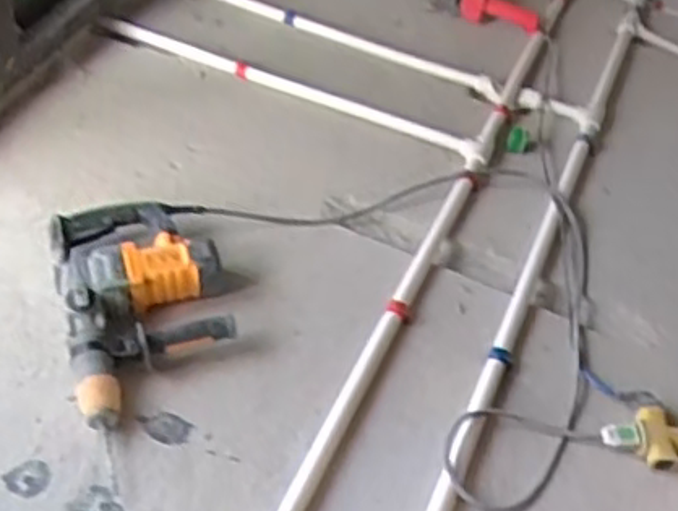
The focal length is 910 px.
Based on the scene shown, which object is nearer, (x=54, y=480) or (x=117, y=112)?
(x=54, y=480)

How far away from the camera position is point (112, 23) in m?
1.819

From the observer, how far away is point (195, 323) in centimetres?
127.3

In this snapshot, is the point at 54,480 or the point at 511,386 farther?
the point at 511,386

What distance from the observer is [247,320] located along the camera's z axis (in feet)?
4.298

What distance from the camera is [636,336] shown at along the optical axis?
1410 millimetres

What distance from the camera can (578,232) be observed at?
5.123ft

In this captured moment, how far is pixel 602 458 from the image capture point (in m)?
1.243

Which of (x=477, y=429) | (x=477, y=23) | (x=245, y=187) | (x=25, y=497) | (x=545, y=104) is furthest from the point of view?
(x=477, y=23)

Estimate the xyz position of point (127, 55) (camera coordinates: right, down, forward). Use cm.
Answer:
(-42.0, -39.6, 178.8)

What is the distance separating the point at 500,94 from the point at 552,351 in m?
0.664

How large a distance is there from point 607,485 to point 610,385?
0.158 m

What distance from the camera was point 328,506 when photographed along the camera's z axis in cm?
114.4

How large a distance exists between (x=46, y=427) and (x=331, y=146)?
72.1cm

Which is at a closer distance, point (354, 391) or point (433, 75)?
point (354, 391)

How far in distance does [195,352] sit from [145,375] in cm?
7.6

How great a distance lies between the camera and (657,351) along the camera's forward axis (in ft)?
4.583

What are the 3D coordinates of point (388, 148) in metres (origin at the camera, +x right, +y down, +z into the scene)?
(0.089, -0.193, 1.641)

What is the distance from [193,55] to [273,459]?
0.931 m

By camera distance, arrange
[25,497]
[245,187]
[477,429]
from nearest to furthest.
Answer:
[25,497] < [477,429] < [245,187]

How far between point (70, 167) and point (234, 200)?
0.285 meters

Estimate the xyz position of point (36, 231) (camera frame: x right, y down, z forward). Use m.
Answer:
(-0.492, -0.040, 1.459)

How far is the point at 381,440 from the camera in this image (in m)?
1.217
